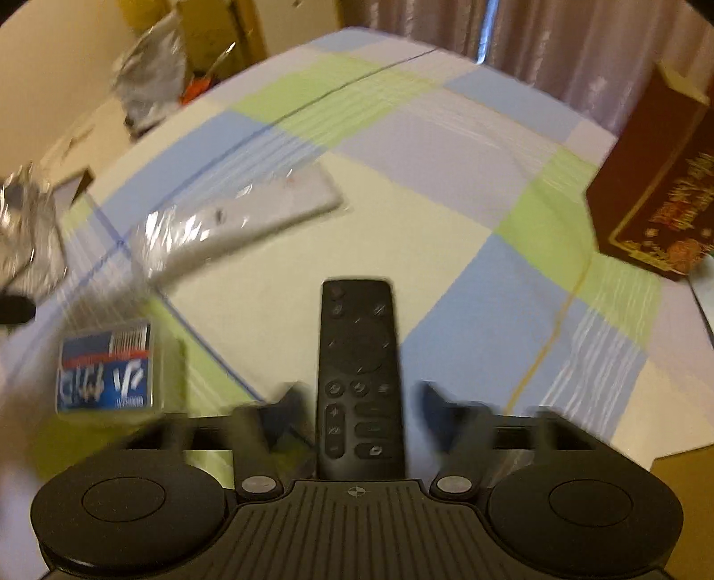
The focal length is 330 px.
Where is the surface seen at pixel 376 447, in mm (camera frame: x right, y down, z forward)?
(8, 54, 123)

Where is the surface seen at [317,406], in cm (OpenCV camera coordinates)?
(-1.6, 4.0, 13.2)

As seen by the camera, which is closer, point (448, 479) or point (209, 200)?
point (448, 479)

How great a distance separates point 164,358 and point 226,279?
0.061m

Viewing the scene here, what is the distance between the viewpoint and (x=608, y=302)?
0.575ft

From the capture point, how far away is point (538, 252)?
0.632 feet

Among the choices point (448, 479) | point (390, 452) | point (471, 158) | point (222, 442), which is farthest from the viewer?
point (471, 158)

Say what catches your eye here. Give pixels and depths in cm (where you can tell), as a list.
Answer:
- black remote (359, 379): 13.7 cm
- wrapped white remote (236, 219): 19.6 cm
- blue-labelled clear box (104, 367)
- dark red carton (656, 191)

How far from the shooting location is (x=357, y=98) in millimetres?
274

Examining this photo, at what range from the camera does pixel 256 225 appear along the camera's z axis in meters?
0.200

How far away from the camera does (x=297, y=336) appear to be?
6.80 inches

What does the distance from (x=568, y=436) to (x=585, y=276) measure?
161mm

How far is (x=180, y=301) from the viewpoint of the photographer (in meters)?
0.184

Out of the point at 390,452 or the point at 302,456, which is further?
the point at 302,456

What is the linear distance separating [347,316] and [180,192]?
0.179 metres

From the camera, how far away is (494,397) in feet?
0.508

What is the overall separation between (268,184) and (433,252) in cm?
11.7

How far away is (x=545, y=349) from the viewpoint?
16.5 centimetres
